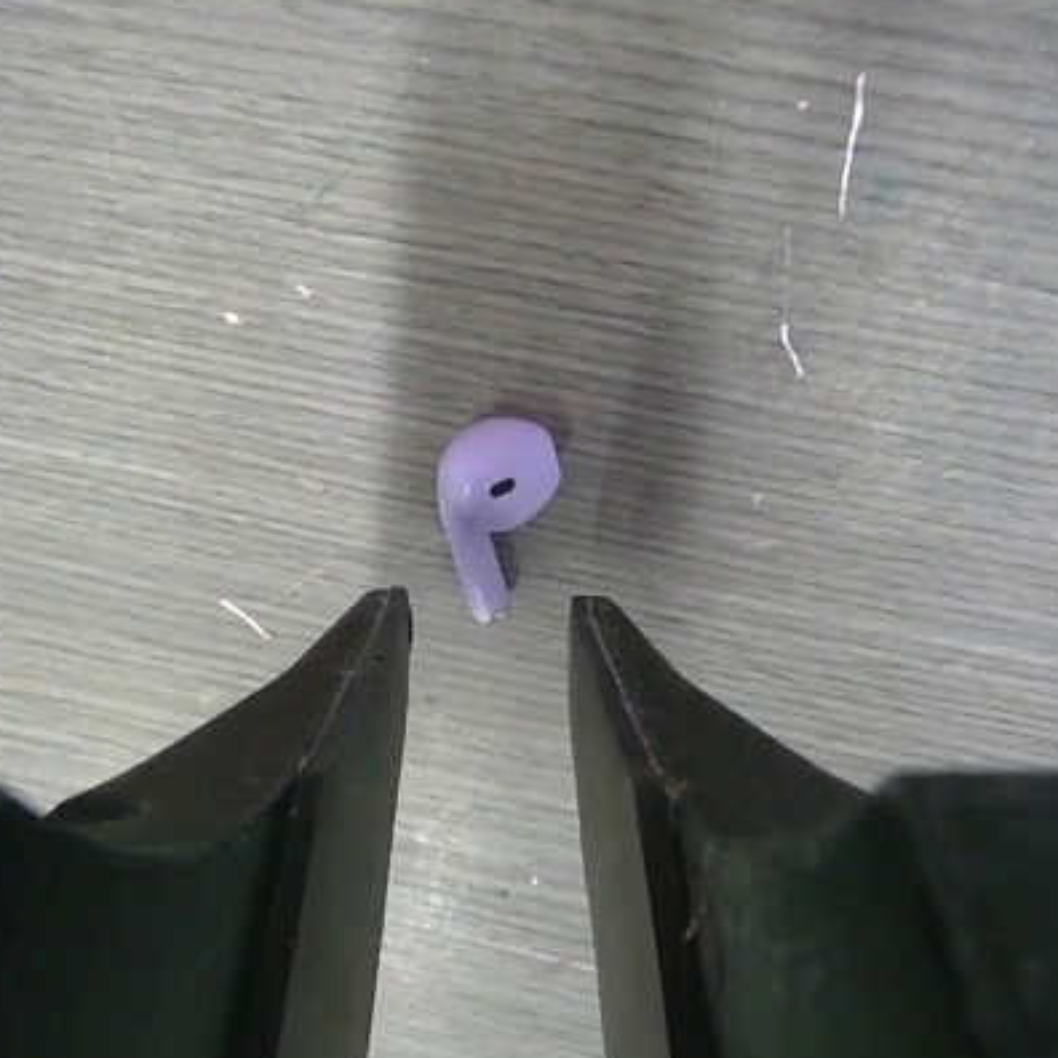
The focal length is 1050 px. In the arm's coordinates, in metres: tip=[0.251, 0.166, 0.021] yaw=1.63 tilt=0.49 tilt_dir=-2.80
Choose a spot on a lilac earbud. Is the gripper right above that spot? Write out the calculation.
Lilac earbud: at (500, 471)
Spot straight below the gripper: (492, 595)
Gap right in the image ≈ 0.001 m
Gap up in the image ≈ 0.021 m
Image right, in the arm's axes = (cos(yaw), sin(yaw)) = (cos(1.63), sin(1.63)) = (-0.059, 0.998)
Image up, in the arm's axes = (-sin(yaw), cos(yaw)) = (-0.998, -0.059)
Move = gap right · image right + gap up · image up = 0.001 · (-0.059, 0.998) + 0.021 · (-0.998, -0.059) = (-0.021, 0.000) m
Target = tip + move = (0.251, 0.166) + (-0.021, 0.000) = (0.230, 0.166) m
Length of the move = √((-0.021)² + 0.000²) = 0.021 m
Lined up (within 0.02 m)? 0.021 ≥ 0.02, so no
